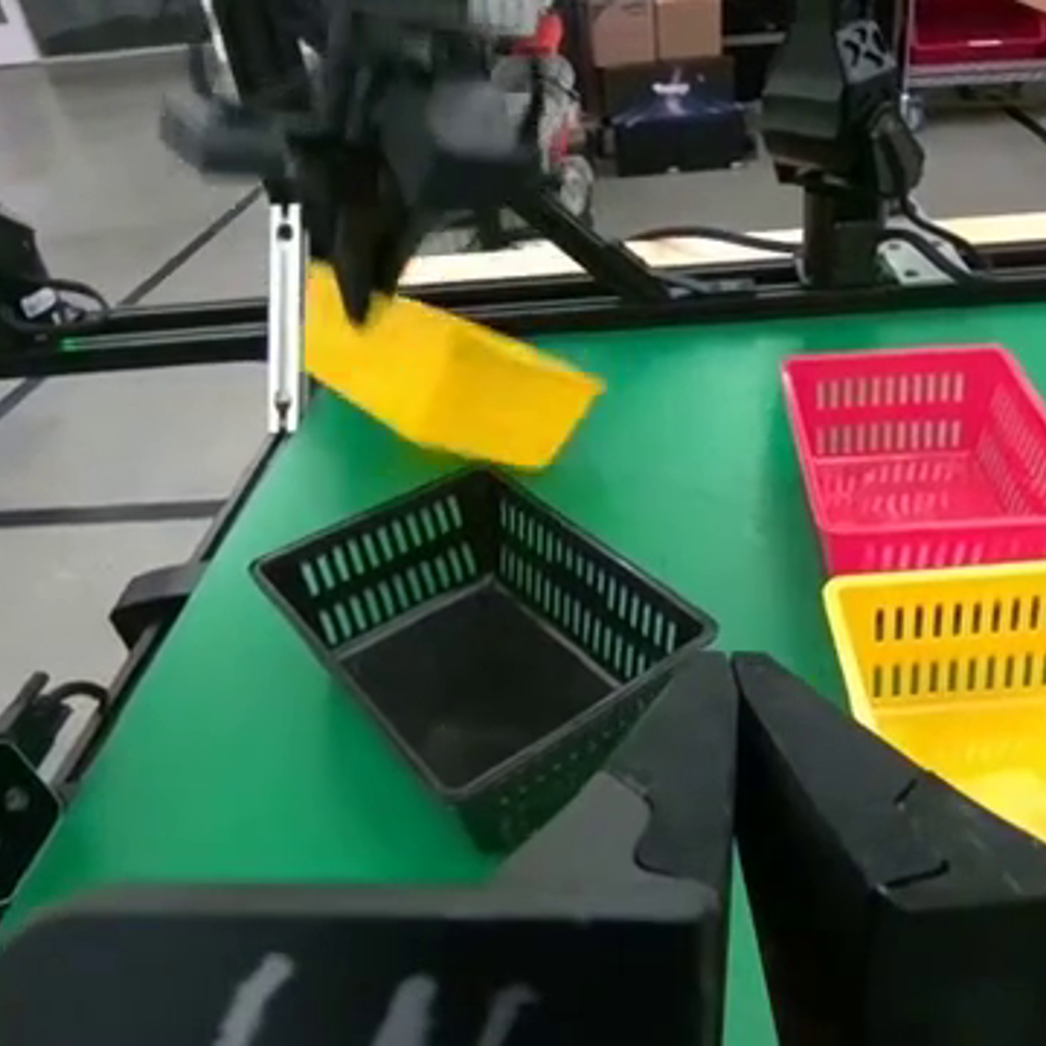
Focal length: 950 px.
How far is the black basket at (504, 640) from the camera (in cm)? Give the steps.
Physical span ≈ 10.8 cm
Opposite edges: (372, 716), (584, 535)
Span in pixels = √((584 - 372)² + (716 - 535)²) = 279 px
Distance from the camera = focal length × physical span / span in pixels = 950 × 10.8 / 279 = 36.8 cm
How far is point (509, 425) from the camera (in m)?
0.458
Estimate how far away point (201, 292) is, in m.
2.912
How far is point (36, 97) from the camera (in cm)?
518.8
